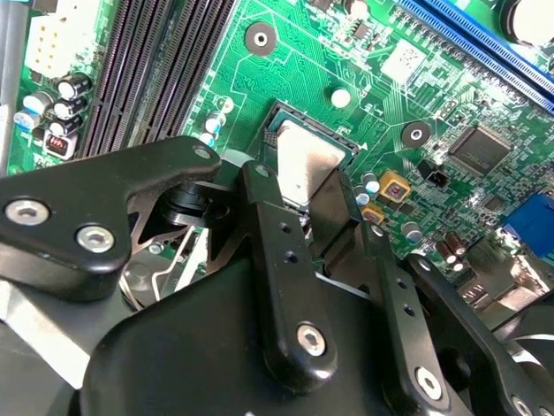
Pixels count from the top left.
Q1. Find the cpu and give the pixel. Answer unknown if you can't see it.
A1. (305, 154)

